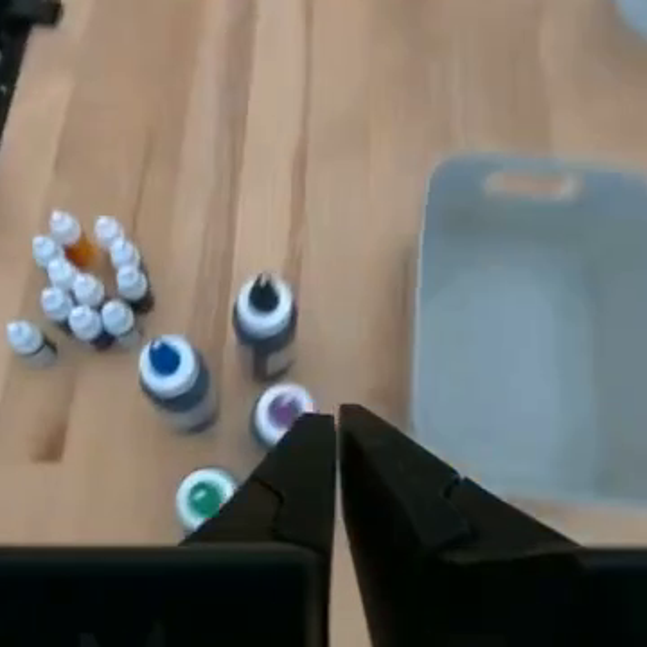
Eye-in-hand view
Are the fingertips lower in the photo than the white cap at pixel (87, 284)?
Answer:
Yes.
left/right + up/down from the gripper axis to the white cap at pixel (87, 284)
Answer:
It's 12.7cm to the left and 4.4cm down in the gripper's frame.
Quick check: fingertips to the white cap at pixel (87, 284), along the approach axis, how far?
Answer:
24.3cm or so.
